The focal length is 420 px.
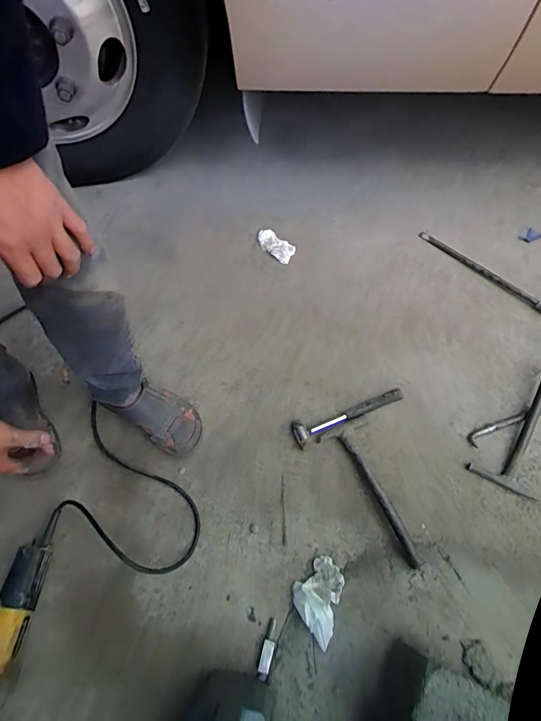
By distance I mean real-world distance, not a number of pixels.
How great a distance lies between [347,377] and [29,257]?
25.80 inches

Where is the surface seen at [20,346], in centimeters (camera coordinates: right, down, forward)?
(-56.2, -3.1, 94.8)

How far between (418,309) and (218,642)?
766mm

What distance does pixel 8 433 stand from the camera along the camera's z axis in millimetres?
504

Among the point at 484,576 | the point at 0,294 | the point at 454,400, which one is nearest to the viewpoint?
the point at 484,576

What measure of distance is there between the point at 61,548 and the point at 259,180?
98.6cm

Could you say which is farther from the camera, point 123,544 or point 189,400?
point 189,400

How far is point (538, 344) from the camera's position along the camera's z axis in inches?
36.78

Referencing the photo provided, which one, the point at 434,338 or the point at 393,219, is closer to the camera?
the point at 434,338

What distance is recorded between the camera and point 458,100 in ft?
4.268

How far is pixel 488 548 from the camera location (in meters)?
0.746

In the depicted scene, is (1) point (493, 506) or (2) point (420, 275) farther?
(2) point (420, 275)

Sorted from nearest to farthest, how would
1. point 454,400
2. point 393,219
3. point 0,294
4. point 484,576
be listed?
point 484,576, point 454,400, point 0,294, point 393,219

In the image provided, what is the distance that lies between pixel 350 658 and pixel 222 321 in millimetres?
685

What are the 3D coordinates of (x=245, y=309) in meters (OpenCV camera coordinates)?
(-0.059, -0.121, 0.993)

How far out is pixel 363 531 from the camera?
2.539 feet

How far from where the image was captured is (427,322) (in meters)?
0.952

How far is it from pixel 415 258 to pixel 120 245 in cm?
73.9

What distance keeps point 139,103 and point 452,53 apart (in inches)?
25.81

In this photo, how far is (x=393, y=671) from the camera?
629 mm

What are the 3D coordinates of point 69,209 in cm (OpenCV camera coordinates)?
(-19.4, -14.5, 40.7)

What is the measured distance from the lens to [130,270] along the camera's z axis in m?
1.037

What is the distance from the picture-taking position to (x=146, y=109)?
0.964m
